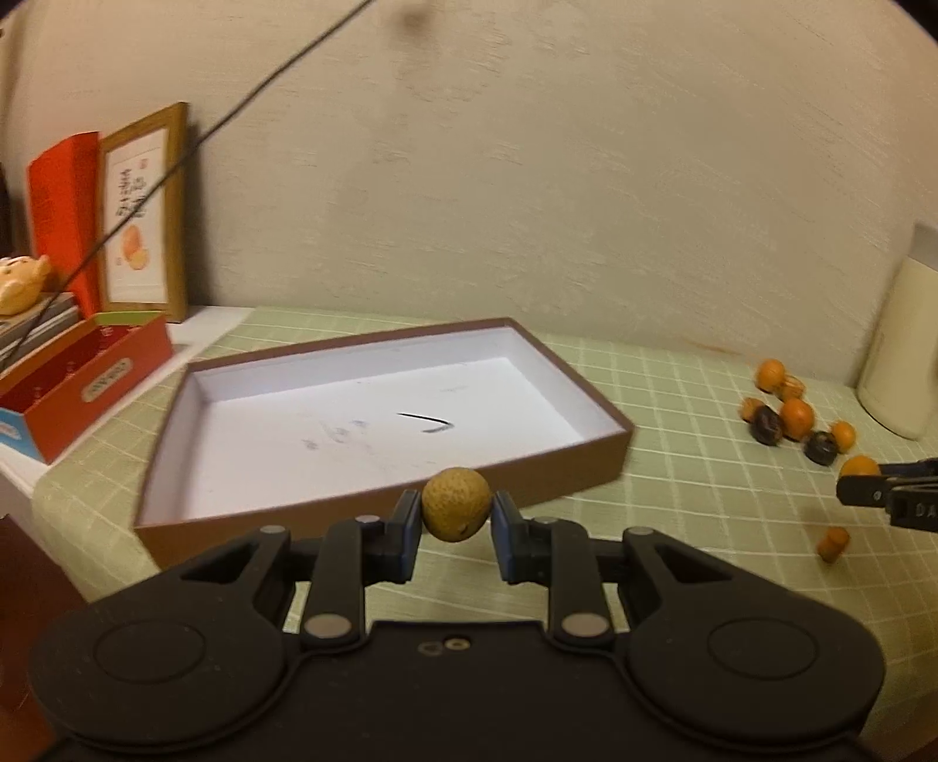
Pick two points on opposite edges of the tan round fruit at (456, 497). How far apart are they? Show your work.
Real size ≈ 2.6 cm
Endpoints: (456, 468), (456, 541)
Apparent size = 541 - 468 = 73 px
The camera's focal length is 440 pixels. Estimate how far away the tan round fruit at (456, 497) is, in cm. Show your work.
Depth = focal length · real size / apparent size = 440 · 2.6 / 73 = 15.7 cm
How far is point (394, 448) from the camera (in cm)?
32.7
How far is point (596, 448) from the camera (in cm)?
27.3
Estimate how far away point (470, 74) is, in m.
0.40
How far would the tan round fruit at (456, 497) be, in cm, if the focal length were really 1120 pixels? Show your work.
Depth = focal length · real size / apparent size = 1120 · 2.6 / 73 = 39.9 cm
